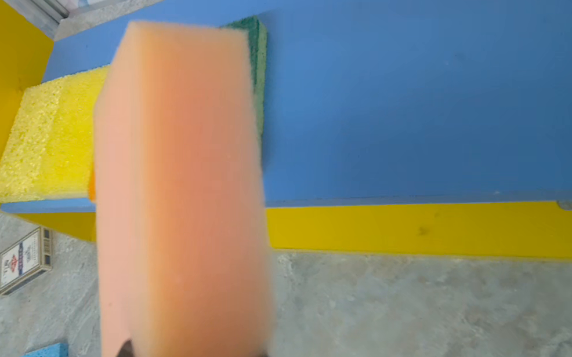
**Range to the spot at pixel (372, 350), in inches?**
13.4 in

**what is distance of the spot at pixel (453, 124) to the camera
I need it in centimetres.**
22.8 cm

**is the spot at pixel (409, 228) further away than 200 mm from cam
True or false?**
true

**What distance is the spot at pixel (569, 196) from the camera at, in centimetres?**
20.8 cm

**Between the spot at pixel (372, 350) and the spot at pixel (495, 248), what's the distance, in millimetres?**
114 mm

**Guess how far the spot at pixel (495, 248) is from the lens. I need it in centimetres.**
32.7 cm

